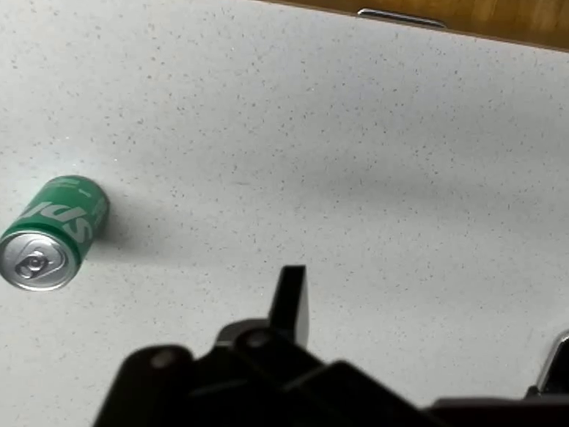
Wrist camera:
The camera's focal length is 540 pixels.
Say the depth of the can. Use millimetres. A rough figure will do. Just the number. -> 389
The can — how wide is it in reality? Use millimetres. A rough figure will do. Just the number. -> 57
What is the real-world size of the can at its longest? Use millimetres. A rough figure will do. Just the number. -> 108
